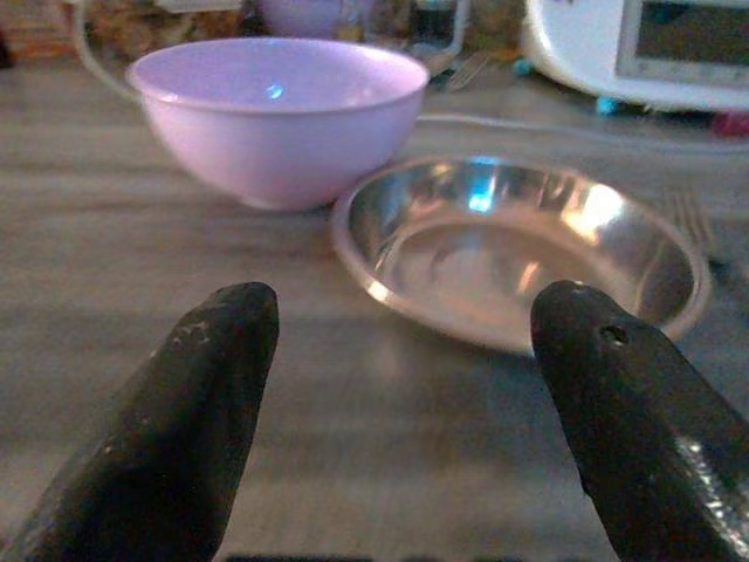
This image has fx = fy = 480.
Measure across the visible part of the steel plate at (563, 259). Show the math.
Physical size ≈ 14.7 cm
Opposite edges: (330, 240), (708, 271)
Size in the image = sqrt((708 - 330)^2 + (271 - 240)^2) = 379 px
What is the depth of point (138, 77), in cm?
21.5
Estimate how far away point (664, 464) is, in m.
0.059
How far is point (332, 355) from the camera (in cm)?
17.7
